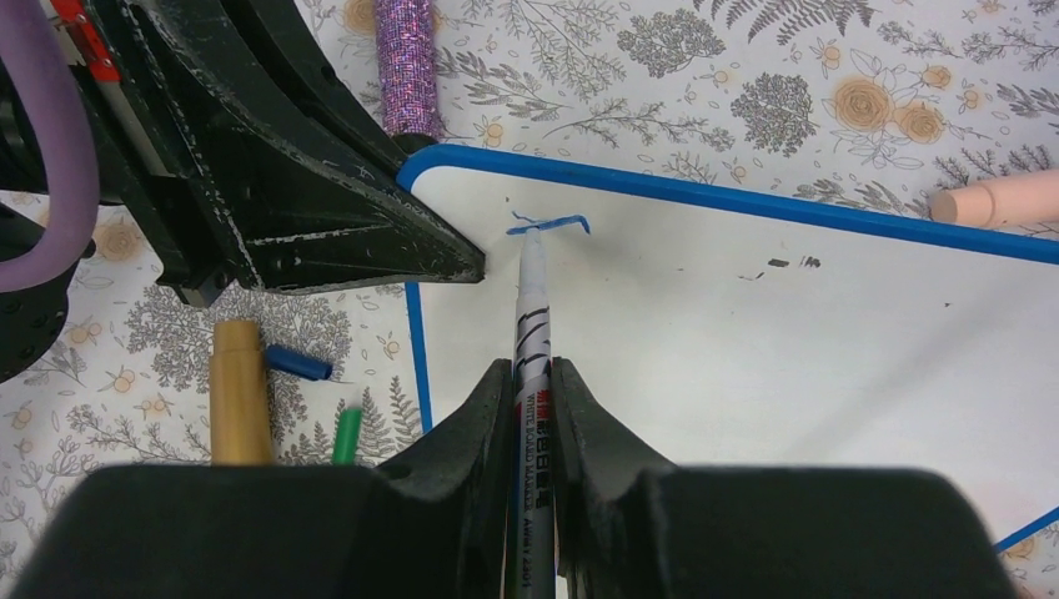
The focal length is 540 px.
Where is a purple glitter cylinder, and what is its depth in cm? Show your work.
Position in the image: (417, 71)
Edge pixels: (379, 71), (434, 67)
Apparent span = √((434 - 379)² + (71 - 67)²) = 55 px
Real span ≈ 3.5 cm
Depth = focal length × real span / apparent span = 540 × 3.5 / 55 = 34.4 cm
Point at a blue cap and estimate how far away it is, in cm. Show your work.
Position in the image: (285, 361)
Edge pixels: (264, 354), (330, 373)
Apparent span = √((330 - 264)² + (373 - 354)²) = 69 px
Real span ≈ 4.4 cm
Depth = focal length × real span / apparent span = 540 × 4.4 / 69 = 34.4 cm
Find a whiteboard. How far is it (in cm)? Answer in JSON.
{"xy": [781, 342], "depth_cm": 20.2}
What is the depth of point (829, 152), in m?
0.365
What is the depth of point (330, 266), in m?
0.197
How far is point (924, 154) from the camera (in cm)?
36.3
